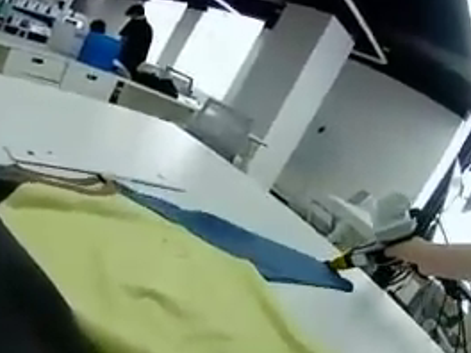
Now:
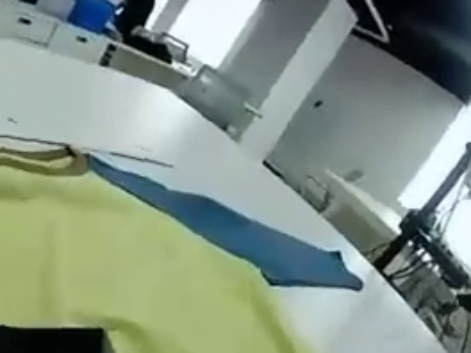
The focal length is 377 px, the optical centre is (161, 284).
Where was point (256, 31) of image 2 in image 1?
[257, 61]
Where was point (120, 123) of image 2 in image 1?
[137, 155]
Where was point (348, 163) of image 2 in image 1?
[353, 185]
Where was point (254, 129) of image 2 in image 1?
[259, 158]
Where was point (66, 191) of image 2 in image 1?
[103, 206]
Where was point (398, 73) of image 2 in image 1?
[398, 94]
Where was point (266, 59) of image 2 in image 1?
[269, 89]
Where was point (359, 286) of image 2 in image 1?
[349, 287]
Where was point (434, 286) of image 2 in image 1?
[441, 301]
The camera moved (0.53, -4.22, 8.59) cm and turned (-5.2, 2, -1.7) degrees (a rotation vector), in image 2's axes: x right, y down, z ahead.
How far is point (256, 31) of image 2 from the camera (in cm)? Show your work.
In image 1: (257, 61)
Lens distortion: too large to triangulate
Depth by eye ≈ 363.9 cm
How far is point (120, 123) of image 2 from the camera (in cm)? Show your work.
In image 1: (137, 155)
Lens distortion: too large to triangulate
Depth by eye ≈ 52.7 cm
